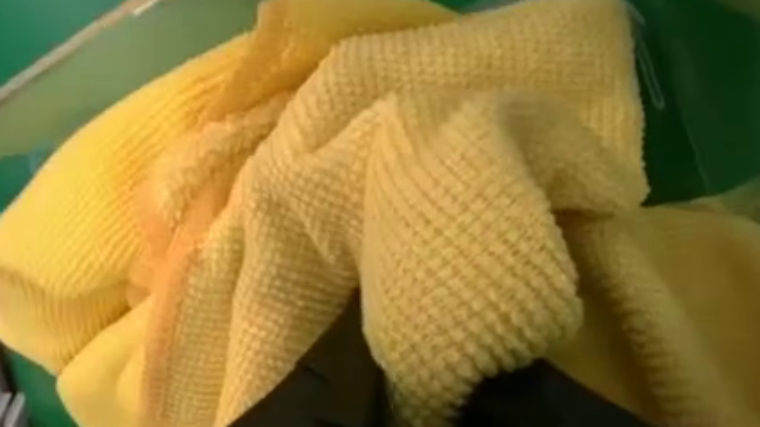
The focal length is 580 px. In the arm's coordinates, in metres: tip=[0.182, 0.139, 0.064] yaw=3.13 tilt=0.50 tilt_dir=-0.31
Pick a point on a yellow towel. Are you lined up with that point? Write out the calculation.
Yellow towel: pixel (444, 347)
Spot straight below the gripper: (489, 242)
Gap right in the picture: about 0.019 m (measured in the arm's xy plane; from this camera angle, the point appears left of the landing spot)
Gap up in the picture: about 0.011 m (measured in the arm's xy plane; from this camera angle, the point appears below the landing spot)
Picture right, in the arm's axes = (cos(yaw), sin(yaw)) = (cos(3.13), sin(3.13)) = (-1.000, 0.012)
Picture up, in the arm's axes = (-sin(yaw), cos(yaw)) = (-0.012, -1.000)
Move = gap right * picture right + gap up * picture up = 0.019 * (-1.000, 0.012) + 0.011 * (-0.012, -1.000) = (-0.019, -0.011) m
New position = tip + move = (0.182, 0.139) + (-0.019, -0.011) = (0.163, 0.128) m
Length of the move = sqrt((-0.019)^2 + (-0.011)^2) = 0.022 m
Lined up (within 0.02 m)? 0.022 >= 0.02, so no
